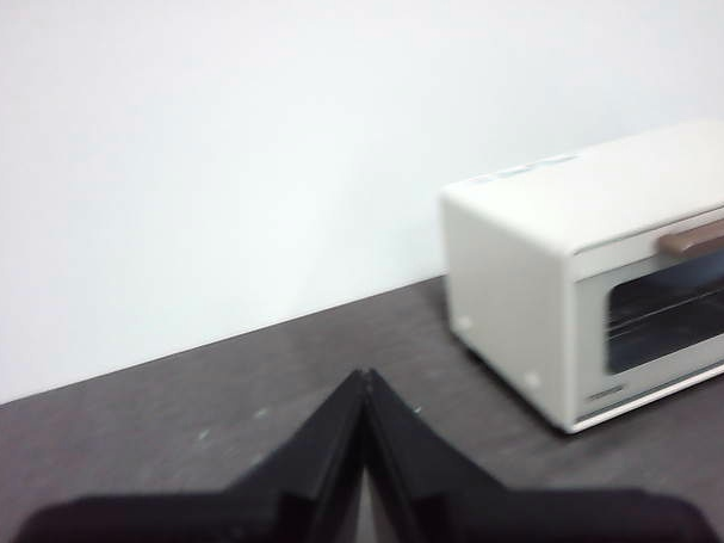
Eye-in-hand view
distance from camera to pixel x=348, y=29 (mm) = 667
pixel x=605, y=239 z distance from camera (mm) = 406
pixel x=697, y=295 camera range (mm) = 469
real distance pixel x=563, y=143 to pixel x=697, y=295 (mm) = 411
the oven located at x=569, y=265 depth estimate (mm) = 405
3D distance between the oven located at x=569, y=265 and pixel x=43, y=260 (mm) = 587
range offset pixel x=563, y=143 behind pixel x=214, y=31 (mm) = 197
